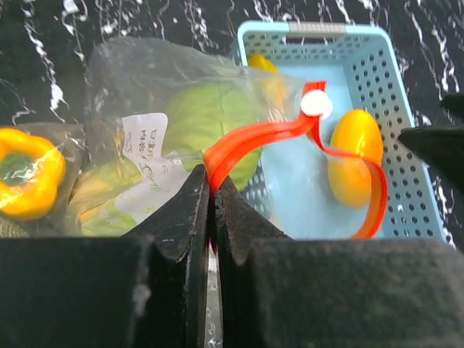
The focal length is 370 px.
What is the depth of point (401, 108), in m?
0.442
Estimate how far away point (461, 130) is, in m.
0.232
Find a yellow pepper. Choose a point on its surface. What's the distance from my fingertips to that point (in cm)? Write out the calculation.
Where the fingertips would meet: at (211, 174), depth ~ 14.9 cm
Yellow pepper: at (13, 176), depth ~ 27.8 cm
Ahead = object depth - fingertip depth = 27.8 - 14.9 = 12.9 cm
Right of the fingertips ~ -15.4 cm
Down from the fingertips ~ 1.9 cm
Total distance = sqrt(ahead**2 + right**2 + down**2) = sqrt(12.9**2 + (-15.4)**2 + 1.9**2) = 20.2 cm
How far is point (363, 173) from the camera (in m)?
0.426
